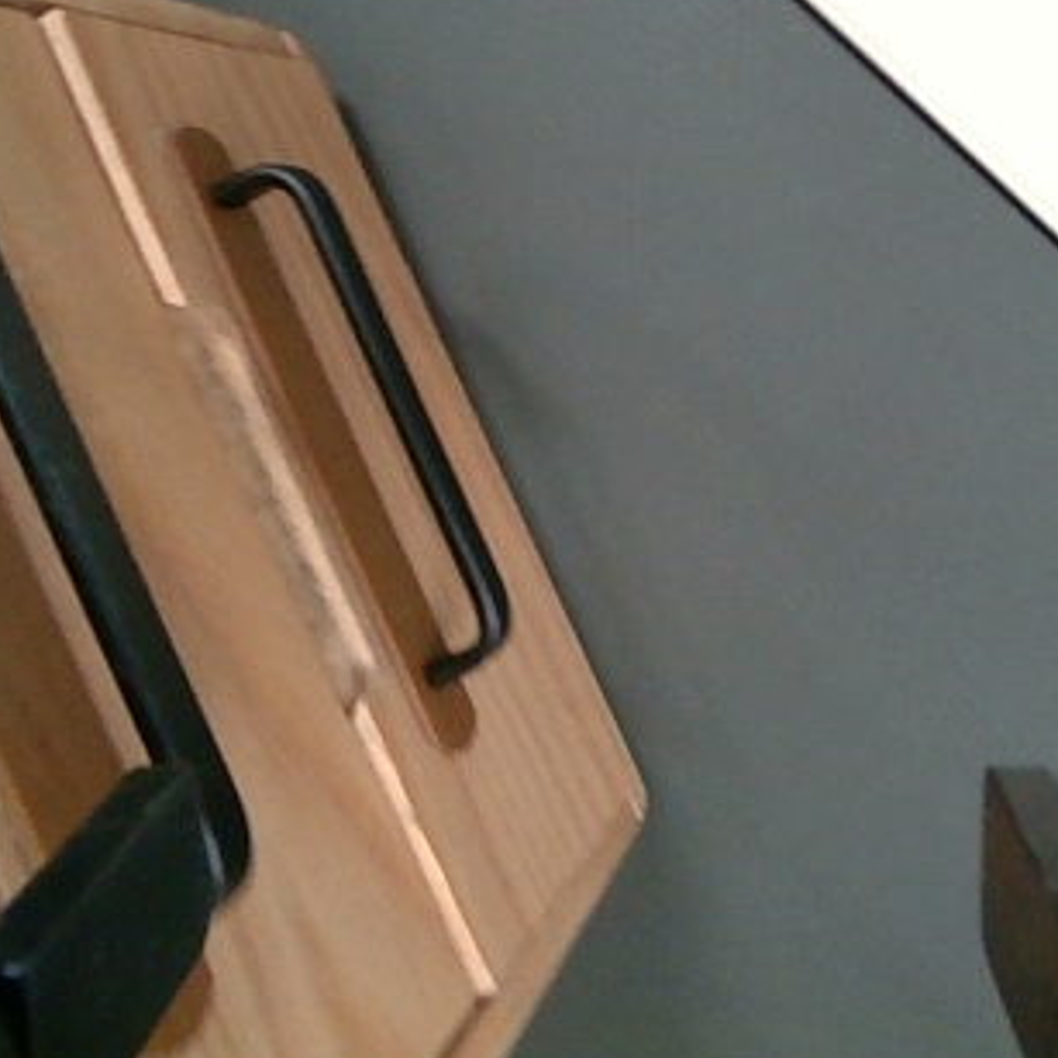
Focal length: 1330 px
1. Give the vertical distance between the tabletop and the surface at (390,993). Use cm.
20.7
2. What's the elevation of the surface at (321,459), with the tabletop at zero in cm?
13.8
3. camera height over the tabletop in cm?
49.4
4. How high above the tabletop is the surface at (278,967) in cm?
24.0
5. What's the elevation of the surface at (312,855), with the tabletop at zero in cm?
21.0
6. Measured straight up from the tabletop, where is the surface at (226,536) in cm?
18.7
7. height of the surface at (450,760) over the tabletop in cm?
14.0
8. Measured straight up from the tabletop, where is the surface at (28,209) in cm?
20.4
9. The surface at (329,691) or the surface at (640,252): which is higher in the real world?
surface at (329,691)
